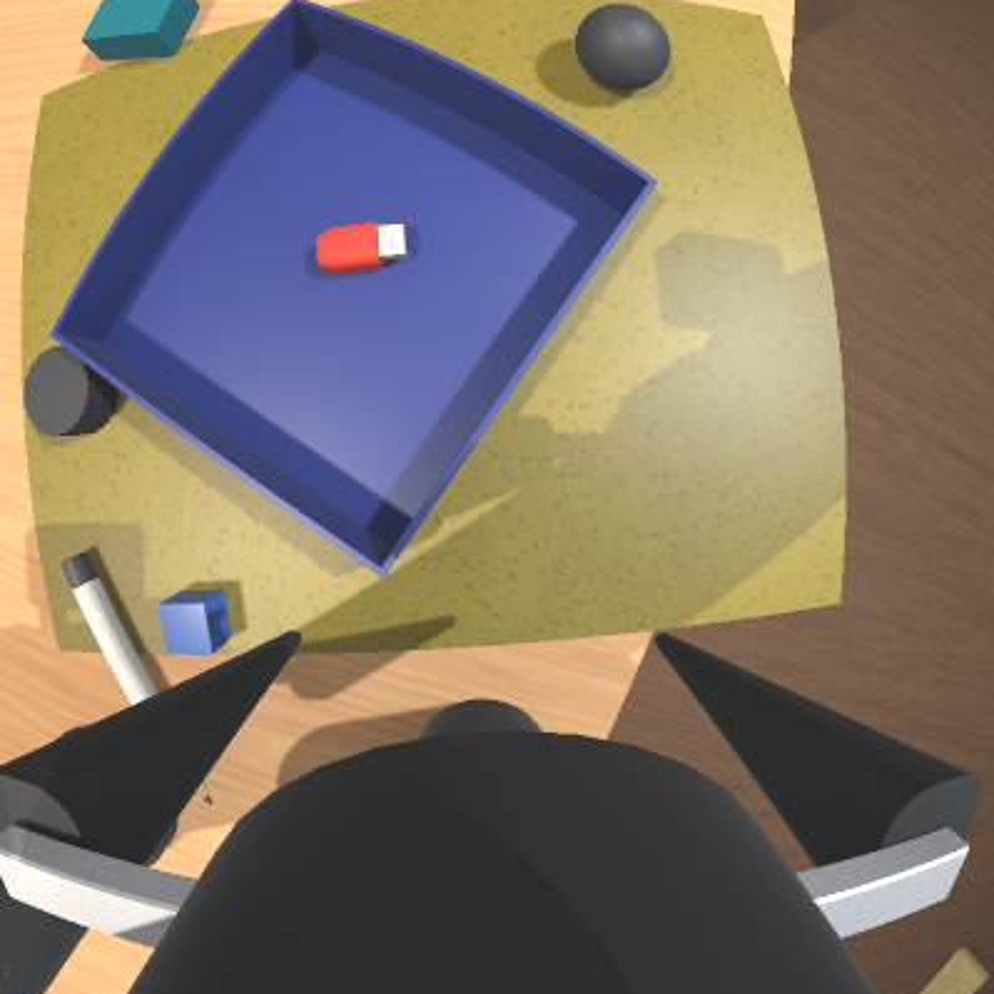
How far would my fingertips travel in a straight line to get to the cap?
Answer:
It's 20.4 cm.
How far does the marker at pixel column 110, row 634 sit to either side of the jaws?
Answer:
It comes to 17.2 cm to the left.
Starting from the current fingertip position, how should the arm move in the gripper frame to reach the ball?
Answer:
That's 6.2 cm to the right, 22.0 cm up and 5.1 cm forward.
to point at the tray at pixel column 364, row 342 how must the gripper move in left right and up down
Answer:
4.6 cm to the left and 9.5 cm up to line up with the tray.
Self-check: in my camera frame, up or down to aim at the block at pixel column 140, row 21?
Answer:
Up from the camera's view.
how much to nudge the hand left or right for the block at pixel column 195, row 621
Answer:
From here, 11.8 cm to the left.
